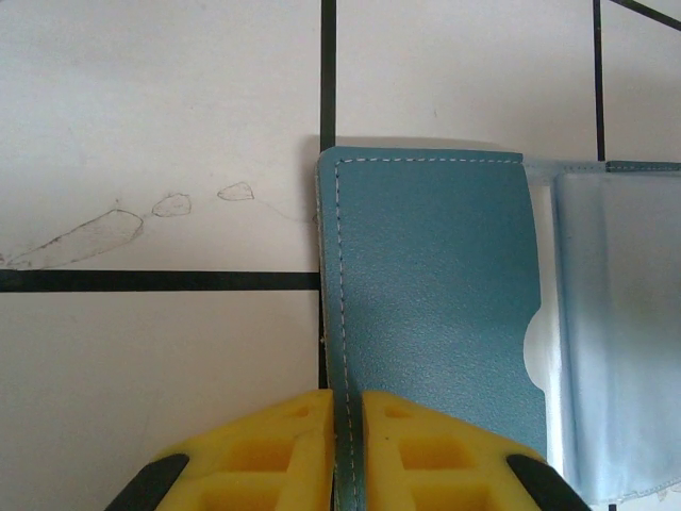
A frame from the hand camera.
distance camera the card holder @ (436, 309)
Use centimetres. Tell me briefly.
About 9.9 centimeters.
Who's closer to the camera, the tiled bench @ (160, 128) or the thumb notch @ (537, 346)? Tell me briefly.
The closer one is the tiled bench.
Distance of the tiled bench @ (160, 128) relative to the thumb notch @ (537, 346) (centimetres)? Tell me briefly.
10.9 centimeters or so.
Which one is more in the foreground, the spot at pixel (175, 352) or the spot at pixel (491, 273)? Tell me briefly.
Pretty sure it's the spot at pixel (175, 352).
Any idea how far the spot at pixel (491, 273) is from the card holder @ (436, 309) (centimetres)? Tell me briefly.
Looks like 1.8 centimeters.
